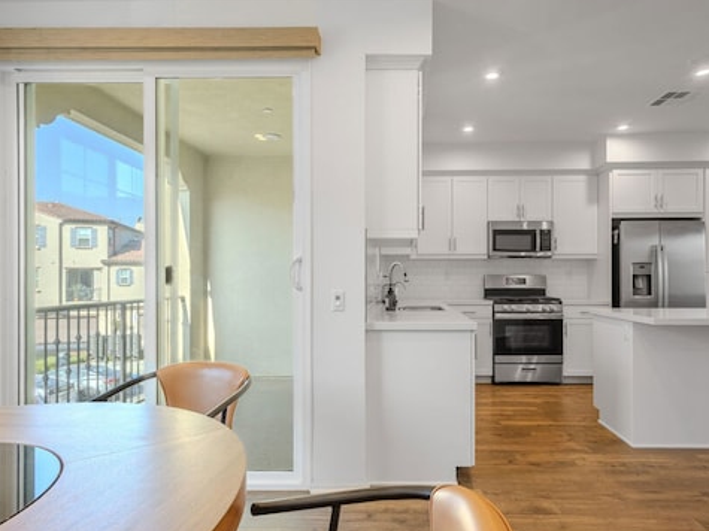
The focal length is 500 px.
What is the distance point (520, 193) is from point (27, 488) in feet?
18.1

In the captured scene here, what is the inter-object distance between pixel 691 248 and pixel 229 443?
562cm

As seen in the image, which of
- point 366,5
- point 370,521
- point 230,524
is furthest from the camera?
point 366,5

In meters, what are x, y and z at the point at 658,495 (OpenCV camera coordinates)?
(1.59, 1.21, 2.48)

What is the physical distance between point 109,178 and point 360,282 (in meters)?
1.54

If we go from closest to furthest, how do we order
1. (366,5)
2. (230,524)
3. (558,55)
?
(230,524) → (366,5) → (558,55)

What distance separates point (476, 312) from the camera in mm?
5644

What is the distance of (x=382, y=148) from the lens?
9.19ft

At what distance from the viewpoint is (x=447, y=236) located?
5.75 metres

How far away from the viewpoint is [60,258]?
2.94m

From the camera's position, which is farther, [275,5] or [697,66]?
[697,66]

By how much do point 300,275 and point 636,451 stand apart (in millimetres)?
2482

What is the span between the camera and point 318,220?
8.84 feet

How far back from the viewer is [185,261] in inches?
112

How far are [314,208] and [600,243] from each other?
4.13 metres

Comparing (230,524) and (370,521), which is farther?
(370,521)

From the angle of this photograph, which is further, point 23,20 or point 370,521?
point 23,20

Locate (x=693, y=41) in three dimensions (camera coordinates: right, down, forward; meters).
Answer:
(2.18, -1.44, 3.13)

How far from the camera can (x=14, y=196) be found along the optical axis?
289cm

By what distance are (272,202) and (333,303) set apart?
0.67 metres

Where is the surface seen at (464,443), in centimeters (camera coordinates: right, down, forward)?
(60, 97, 264)

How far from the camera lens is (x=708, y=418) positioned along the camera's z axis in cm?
316

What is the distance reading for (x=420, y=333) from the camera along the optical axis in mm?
2687
